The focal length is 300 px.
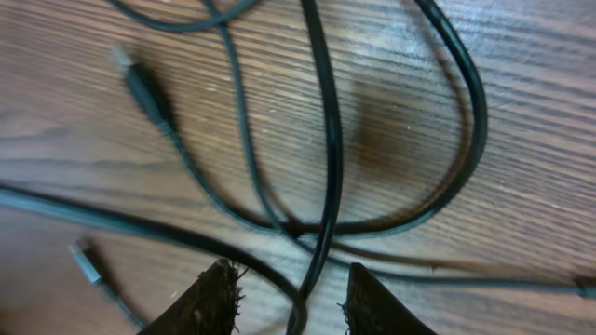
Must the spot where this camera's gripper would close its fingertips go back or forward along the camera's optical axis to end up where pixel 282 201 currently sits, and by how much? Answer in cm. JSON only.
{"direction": "forward", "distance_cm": 5.3}

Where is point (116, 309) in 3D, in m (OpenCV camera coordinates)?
(-0.117, 0.094, 0.196)

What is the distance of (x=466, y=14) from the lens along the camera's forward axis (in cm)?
11.2

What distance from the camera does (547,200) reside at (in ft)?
0.38

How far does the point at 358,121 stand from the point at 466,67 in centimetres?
4.4

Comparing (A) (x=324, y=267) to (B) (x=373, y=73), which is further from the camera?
(A) (x=324, y=267)

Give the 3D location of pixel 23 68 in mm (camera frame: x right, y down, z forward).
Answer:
(-161, -58, 178)

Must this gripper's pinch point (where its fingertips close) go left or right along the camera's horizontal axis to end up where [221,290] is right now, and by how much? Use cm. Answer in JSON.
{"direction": "left", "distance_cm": 1.8}

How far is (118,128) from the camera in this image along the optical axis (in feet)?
0.55

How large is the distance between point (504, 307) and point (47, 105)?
0.856ft

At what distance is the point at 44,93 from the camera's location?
0.18 metres

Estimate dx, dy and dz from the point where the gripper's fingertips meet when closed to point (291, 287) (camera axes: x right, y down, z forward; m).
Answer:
(-0.002, 0.028, 0.061)

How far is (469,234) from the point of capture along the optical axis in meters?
0.13

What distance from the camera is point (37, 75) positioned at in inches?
6.92

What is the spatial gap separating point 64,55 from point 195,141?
93 millimetres

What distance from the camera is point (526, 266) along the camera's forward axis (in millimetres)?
123

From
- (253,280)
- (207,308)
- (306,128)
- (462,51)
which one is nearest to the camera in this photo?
(207,308)

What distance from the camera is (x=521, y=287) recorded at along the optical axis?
0.12 metres

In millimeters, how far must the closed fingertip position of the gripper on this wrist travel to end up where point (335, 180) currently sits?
54

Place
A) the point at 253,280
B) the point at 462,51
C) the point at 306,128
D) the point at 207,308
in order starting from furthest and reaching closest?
the point at 253,280, the point at 306,128, the point at 462,51, the point at 207,308

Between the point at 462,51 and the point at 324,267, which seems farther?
the point at 324,267

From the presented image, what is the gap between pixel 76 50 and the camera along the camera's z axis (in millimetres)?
164

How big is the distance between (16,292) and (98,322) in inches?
3.00

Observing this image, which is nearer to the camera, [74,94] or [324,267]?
[324,267]

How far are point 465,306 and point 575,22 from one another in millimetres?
118

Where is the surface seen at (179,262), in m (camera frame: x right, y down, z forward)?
(-0.067, 0.056, 0.174)

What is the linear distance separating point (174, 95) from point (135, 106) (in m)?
0.03
